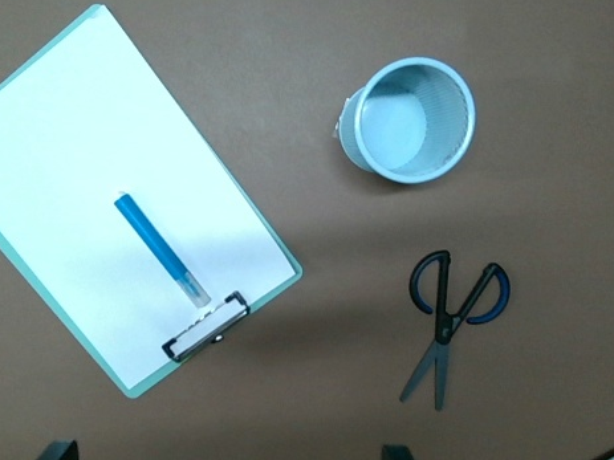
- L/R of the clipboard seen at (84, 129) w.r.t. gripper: left
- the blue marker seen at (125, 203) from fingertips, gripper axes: left by 11.8 cm, up by 8.6 cm and forward by 32.1 cm
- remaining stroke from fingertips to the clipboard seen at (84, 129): 32.9 cm
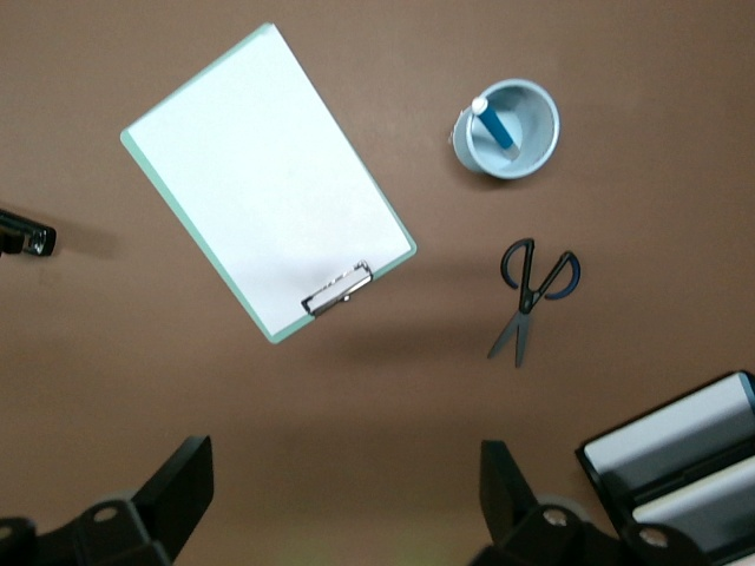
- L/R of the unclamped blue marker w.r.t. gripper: right
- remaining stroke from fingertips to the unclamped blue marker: 28.8 cm
